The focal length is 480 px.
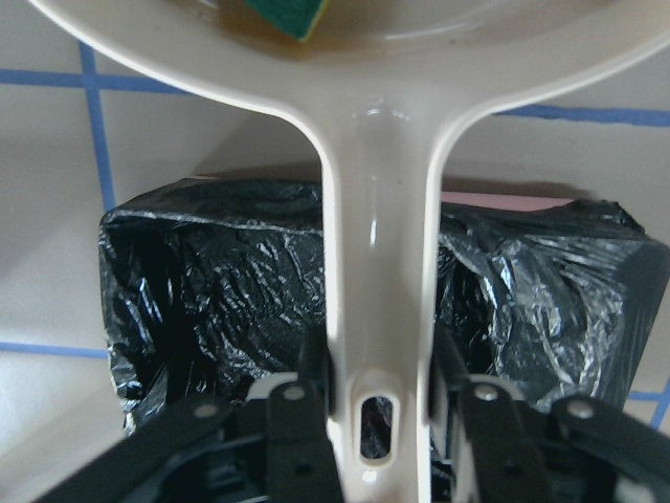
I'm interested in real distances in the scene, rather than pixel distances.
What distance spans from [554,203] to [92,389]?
41.8cm

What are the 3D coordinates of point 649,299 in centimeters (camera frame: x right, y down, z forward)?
(18.3, 2.9, 28.4)

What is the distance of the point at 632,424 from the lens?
94mm

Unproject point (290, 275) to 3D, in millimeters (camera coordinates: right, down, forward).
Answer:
(-32, 16, 315)

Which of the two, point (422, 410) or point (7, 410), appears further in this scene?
point (7, 410)

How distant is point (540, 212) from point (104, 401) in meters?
0.40

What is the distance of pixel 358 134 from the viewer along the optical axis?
12.8 cm

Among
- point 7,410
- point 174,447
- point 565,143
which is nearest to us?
point 174,447

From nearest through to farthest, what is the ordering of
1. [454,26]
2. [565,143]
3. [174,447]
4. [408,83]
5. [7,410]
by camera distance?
[174,447], [408,83], [454,26], [565,143], [7,410]

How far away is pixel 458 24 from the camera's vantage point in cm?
15.1

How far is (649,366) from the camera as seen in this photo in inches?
15.66

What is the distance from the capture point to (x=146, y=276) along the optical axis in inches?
11.62

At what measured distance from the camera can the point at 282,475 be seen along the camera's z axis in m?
0.08

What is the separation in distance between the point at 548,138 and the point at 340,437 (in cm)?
28.1

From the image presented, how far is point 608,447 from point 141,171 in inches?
13.76

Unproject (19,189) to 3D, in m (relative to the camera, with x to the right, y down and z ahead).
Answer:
(-0.246, -0.047, 0.370)

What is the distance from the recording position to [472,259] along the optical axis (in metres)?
0.29

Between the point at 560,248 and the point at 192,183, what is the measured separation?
23.8 centimetres

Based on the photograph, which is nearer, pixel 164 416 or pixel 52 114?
pixel 164 416

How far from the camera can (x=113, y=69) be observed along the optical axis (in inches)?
13.22

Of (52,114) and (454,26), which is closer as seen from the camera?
(454,26)

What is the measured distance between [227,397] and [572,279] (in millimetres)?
242

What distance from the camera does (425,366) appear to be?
13.3 cm
